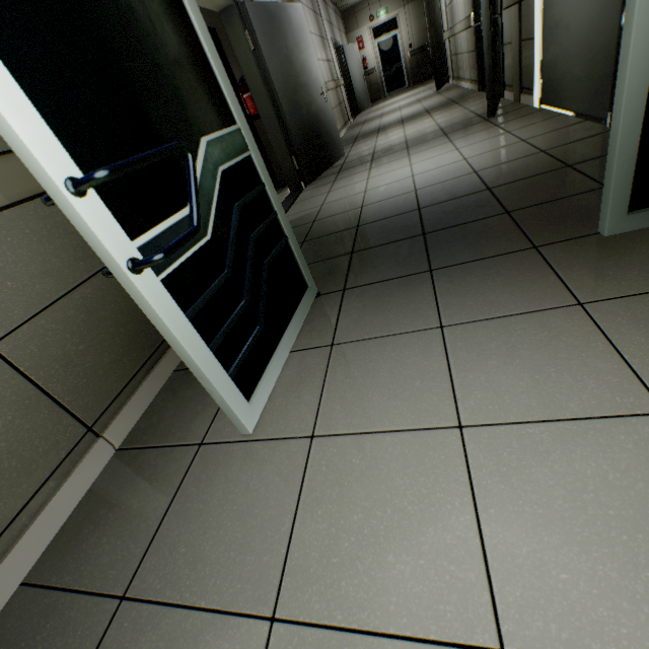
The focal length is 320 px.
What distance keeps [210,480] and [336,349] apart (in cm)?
73

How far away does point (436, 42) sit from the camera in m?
8.45

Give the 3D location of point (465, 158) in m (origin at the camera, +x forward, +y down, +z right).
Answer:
(3.17, -1.62, 1.38)

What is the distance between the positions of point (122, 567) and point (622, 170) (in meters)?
2.34

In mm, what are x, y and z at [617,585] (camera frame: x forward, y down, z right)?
(634, 510, 571)

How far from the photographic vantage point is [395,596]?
74 cm

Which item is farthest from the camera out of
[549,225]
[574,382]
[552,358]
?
[549,225]

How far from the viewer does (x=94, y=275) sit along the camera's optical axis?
157 centimetres

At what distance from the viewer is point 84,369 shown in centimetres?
145

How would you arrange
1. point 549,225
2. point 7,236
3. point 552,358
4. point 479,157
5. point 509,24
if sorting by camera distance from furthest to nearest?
1. point 509,24
2. point 479,157
3. point 549,225
4. point 7,236
5. point 552,358

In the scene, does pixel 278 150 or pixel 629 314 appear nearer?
pixel 629 314

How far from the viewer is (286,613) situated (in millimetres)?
783

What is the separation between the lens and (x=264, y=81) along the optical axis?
4012mm

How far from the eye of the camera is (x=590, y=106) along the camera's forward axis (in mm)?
2725

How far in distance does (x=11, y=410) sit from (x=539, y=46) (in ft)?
17.1

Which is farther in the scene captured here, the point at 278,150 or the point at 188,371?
the point at 278,150

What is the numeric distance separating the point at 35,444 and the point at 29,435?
0.14 ft

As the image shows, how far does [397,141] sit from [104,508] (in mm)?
5678

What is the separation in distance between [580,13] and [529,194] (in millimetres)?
1908

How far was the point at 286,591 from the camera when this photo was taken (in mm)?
818

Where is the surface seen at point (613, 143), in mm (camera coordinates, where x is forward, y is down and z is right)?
(1301, -726, 1156)

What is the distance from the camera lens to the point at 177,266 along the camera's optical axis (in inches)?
41.7

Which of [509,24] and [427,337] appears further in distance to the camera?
[509,24]
